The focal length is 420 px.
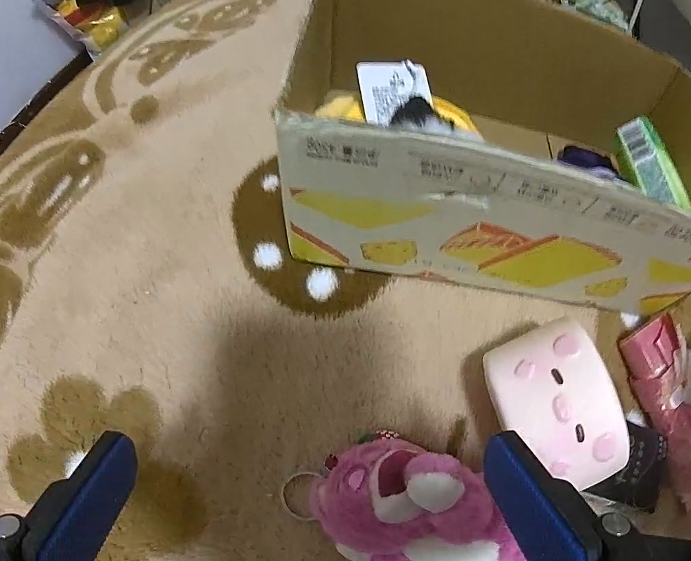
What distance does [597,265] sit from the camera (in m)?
0.18

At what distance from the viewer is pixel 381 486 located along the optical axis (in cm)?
14.1

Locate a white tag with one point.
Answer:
[396,91]

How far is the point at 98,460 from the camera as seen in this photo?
3.16 inches

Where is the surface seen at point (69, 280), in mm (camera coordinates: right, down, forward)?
(-169, -3, 220)

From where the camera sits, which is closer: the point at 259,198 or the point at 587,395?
the point at 587,395

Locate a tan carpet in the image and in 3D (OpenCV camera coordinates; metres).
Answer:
[153, 306], at (-0.106, 0.013, 0.216)

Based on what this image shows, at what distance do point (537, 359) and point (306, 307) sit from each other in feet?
0.39

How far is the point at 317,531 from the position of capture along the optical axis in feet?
0.56

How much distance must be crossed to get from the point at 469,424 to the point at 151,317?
7.03 inches

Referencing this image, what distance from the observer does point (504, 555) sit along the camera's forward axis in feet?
0.44

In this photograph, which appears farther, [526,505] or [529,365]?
[529,365]

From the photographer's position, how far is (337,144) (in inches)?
5.44

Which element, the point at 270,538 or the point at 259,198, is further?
the point at 259,198

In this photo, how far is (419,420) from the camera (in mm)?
199

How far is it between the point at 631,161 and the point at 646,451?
0.533 ft

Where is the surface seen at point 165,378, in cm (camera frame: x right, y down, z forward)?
(-9.2, 5.0, 19.8)

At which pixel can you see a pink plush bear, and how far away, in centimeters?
(420,512), 13.5 centimeters

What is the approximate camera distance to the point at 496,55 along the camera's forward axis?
233 millimetres

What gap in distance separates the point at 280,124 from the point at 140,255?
0.467ft
